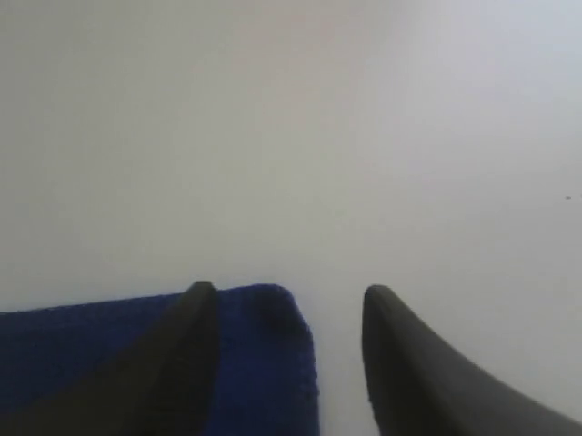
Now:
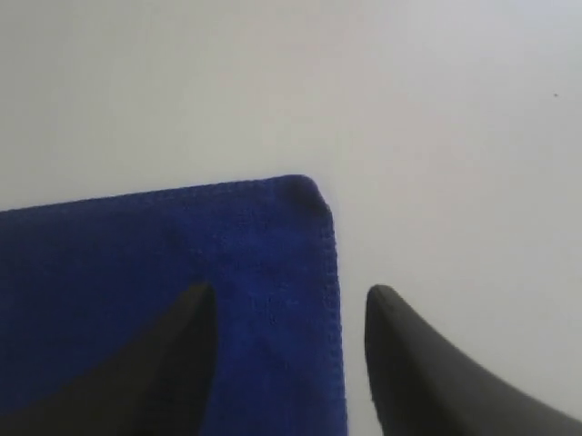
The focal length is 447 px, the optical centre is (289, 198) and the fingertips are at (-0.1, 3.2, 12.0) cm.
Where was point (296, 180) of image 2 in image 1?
[269, 291]
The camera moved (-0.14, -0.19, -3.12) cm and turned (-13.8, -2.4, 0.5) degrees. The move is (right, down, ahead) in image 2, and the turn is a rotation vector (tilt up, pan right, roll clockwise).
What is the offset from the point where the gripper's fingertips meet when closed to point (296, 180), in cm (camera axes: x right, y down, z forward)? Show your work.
Match in image 1: (269, 291)
Lens distortion: too large to triangulate
Depth ≈ 18.9 cm
Right of the camera = (x - centre x) · depth / focal length = (296 - 289) · 18.9 / 447 = 0.3 cm
Down from the camera = (y - centre y) · depth / focal length = (180 - 198) · 18.9 / 447 = -0.8 cm
From the fingertips = (right, down, depth) - fingertips = (0.3, -0.8, 18.9) - (-0.1, 3.2, 12.0) = (0.4, -4.0, 6.9) cm
Between the fingers? no
